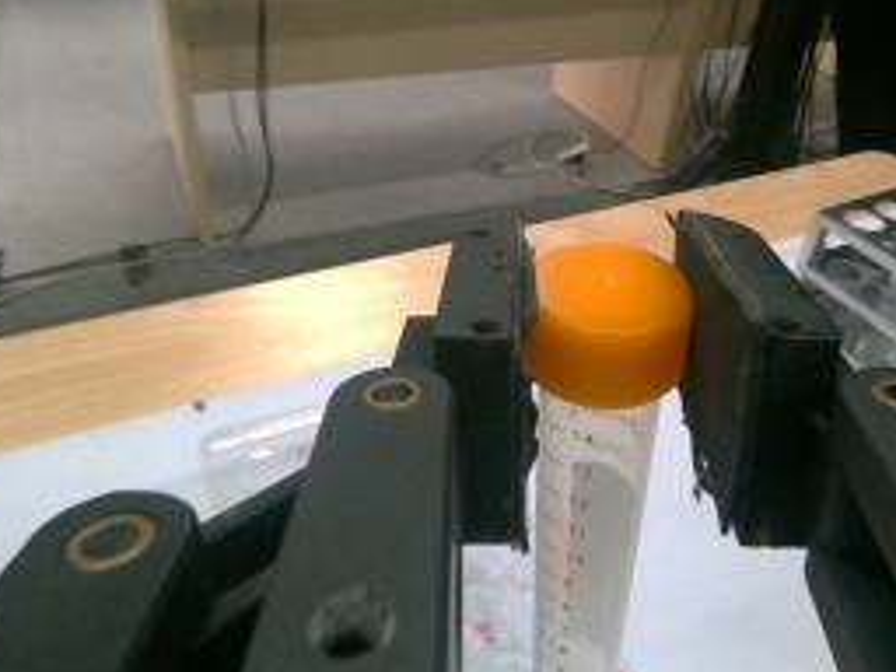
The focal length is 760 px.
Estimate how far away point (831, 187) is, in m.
0.608
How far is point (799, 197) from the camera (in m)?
0.587
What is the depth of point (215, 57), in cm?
137.9
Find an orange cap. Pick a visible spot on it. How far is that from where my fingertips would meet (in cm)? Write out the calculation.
Where the fingertips would meet: at (587, 279), depth: about 11.2 cm
Orange cap: at (607, 344), depth: about 8.8 cm
Ahead = object depth - fingertip depth = 8.8 - 11.2 = -2.4 cm
Right of the fingertips: about 0.0 cm
Down from the fingertips: about 0.7 cm
Total distance = sqrt(ahead^2 + right^2 + down^2) = sqrt((-2.4)^2 + 0.0^2 + 0.7^2) = 2.5 cm
